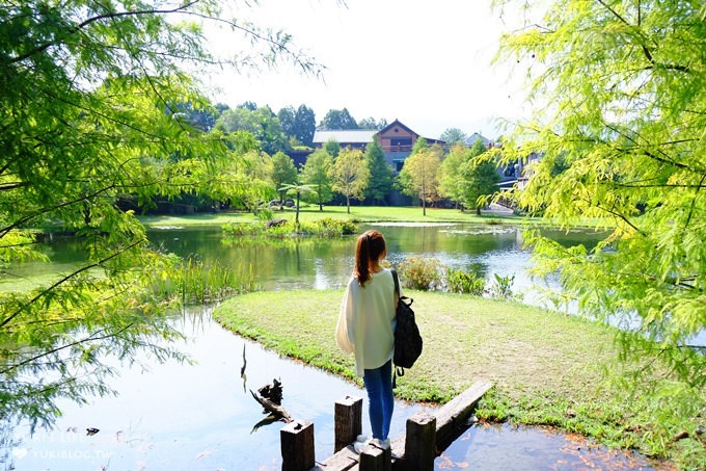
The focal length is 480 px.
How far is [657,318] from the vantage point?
2.84 m

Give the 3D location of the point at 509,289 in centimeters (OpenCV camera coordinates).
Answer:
(378, 131, 1149)

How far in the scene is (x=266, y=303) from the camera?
10.1 m

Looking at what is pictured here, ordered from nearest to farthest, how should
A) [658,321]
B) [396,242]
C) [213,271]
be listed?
[658,321], [213,271], [396,242]

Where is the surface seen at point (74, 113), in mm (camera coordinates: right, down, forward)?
(-1364, -594, 2326)

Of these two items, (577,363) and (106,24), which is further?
(577,363)

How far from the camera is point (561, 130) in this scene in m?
3.36

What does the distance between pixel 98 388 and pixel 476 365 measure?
476cm

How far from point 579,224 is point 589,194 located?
2.39ft

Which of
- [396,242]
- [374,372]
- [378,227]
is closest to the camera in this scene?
[374,372]

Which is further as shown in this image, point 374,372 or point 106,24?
point 374,372

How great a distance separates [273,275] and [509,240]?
13.4 metres

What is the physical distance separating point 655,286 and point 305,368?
4.60 m

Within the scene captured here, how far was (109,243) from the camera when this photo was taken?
2.96 m

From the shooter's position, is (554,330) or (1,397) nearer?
(1,397)

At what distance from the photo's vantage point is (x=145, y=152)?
2896mm

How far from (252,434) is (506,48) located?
4.21 metres

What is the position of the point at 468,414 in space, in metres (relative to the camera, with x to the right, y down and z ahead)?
(1.18, 1.82, 4.85)

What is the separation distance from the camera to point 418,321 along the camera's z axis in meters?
8.42

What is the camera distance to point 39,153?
2166 mm

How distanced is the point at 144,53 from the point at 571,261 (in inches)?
124

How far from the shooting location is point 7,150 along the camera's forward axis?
2016 mm

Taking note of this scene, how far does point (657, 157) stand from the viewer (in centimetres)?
297
